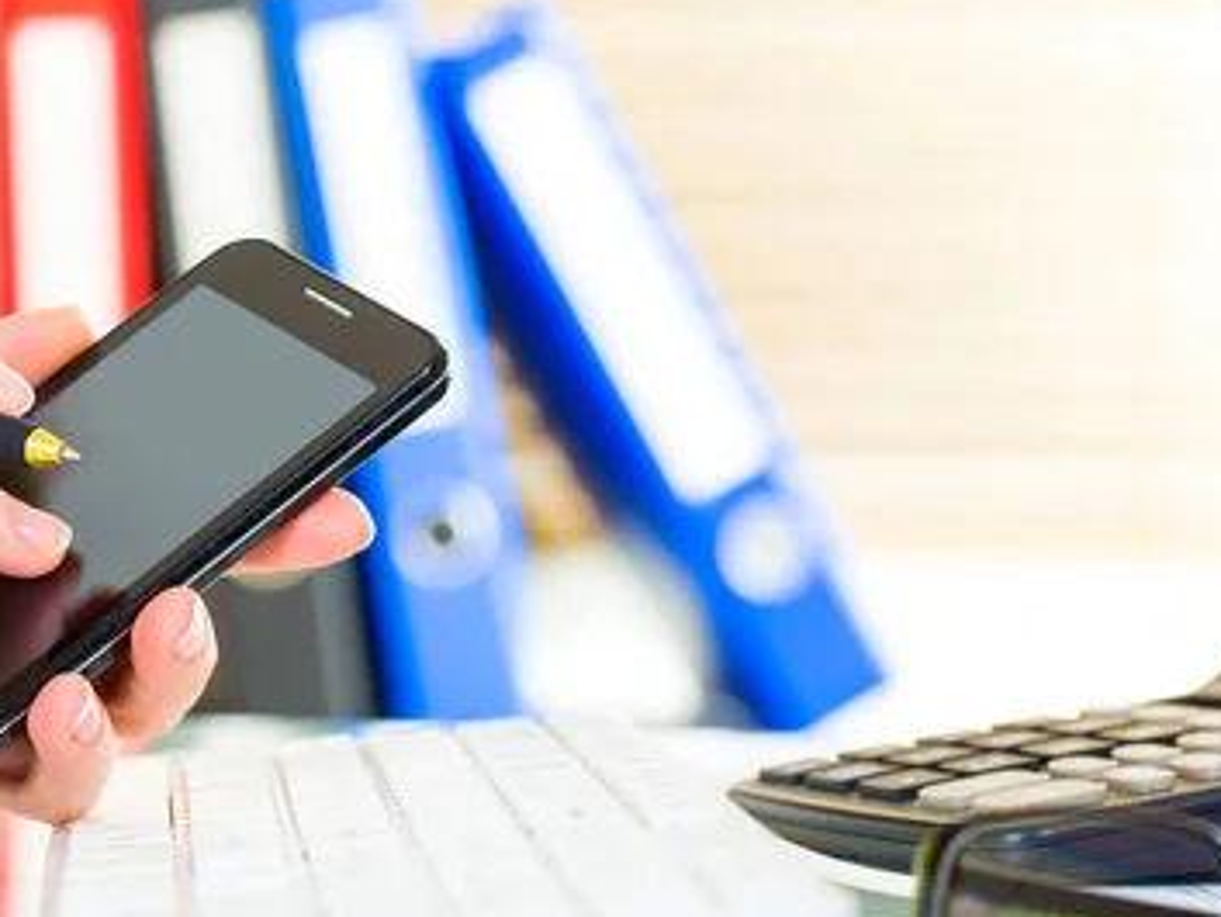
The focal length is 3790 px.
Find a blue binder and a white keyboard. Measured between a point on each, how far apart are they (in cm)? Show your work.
Blue binder: at (430, 282), depth ≈ 142.5 cm
White keyboard: at (409, 887), depth ≈ 61.5 cm
Difference across the image ≈ 15.5 cm
Depth difference = 142.5 - 61.5 = 81.0 cm
Distance = √(difference across the image² + depth difference²) = √(15.5² + 81.0²) = 82.5 cm
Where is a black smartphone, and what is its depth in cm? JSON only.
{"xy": [133, 517], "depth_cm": 76.6}
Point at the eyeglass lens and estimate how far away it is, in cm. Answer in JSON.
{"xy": [1087, 915], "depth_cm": 61.2}
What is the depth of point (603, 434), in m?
1.47
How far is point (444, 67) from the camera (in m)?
1.49
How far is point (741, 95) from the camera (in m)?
1.71
